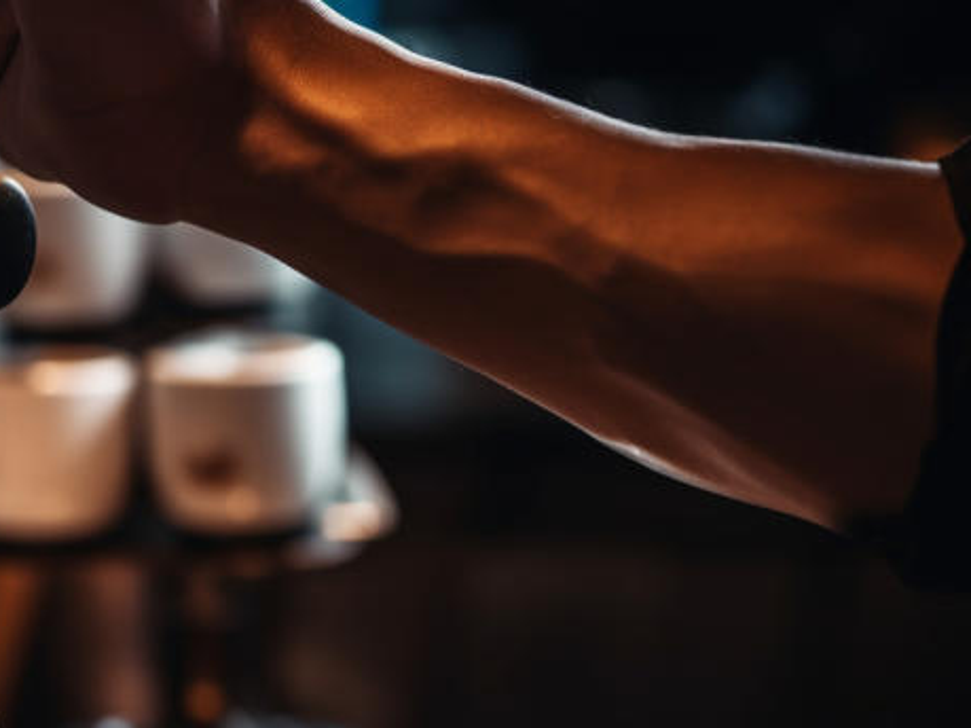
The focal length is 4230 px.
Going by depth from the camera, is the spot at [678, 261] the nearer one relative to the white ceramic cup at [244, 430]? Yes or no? yes
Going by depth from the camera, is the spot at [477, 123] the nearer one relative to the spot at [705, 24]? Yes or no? yes
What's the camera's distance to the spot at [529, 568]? 2.1 m or so.
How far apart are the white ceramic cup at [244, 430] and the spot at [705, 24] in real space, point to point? Estimated: 0.6 m.
